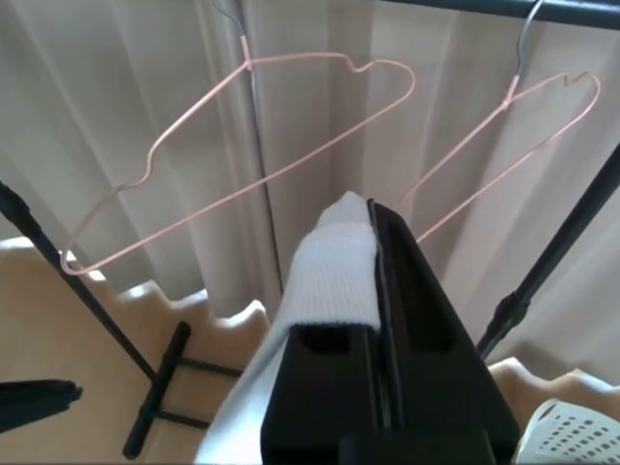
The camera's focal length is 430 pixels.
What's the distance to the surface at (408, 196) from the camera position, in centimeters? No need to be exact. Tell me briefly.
The surface at (408, 196) sits 85 cm from the camera.
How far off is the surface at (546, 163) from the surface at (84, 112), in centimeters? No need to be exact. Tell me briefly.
A string stretched from the surface at (84, 112) to the surface at (546, 163) would measure 87 cm.
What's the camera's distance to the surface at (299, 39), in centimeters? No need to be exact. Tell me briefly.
The range from the camera to the surface at (299, 39) is 63 cm.
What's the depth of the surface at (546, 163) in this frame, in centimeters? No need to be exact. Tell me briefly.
The camera is separated from the surface at (546, 163) by 72 cm.
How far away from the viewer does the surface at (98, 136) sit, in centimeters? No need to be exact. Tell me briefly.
The camera is separated from the surface at (98, 136) by 92 cm.
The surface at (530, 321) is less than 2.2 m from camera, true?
yes
